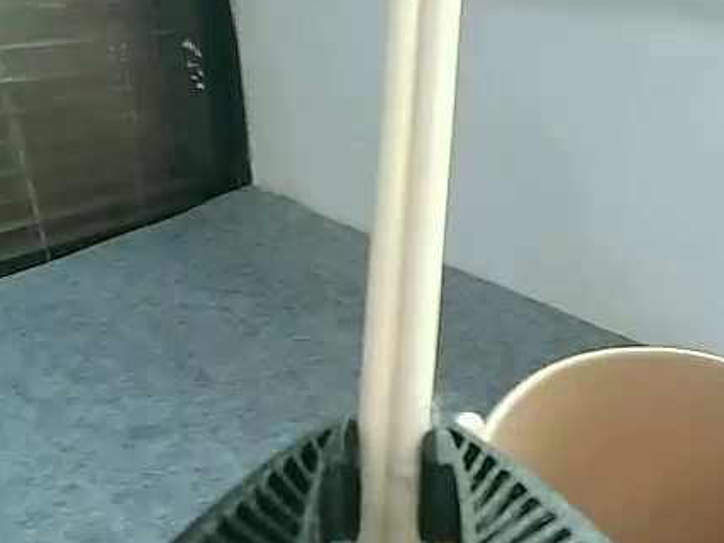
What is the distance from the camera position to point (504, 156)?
1.832 feet

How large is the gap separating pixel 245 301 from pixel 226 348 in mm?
63

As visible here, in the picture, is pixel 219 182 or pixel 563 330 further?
pixel 219 182

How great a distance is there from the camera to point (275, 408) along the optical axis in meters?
0.46

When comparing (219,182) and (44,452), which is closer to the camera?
(44,452)

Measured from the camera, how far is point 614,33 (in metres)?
0.46

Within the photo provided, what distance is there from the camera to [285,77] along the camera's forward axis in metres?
0.71

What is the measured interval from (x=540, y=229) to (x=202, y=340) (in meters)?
0.25

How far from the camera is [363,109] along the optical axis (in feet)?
2.15

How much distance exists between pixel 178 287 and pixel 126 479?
20.7cm

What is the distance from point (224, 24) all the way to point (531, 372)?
44.4cm

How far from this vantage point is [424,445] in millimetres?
122

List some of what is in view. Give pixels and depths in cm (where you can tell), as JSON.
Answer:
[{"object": "chopsticks", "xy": [412, 134], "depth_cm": 11.9}, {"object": "paper cup", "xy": [679, 459]}]

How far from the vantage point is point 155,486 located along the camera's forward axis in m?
0.41

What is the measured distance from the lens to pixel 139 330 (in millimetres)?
546

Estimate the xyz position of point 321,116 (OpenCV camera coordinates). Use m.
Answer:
(-0.036, -0.139, 0.697)

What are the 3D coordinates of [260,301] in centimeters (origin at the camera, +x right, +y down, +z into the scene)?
(-7.4, 2.2, 57.8)

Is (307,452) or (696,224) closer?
(307,452)
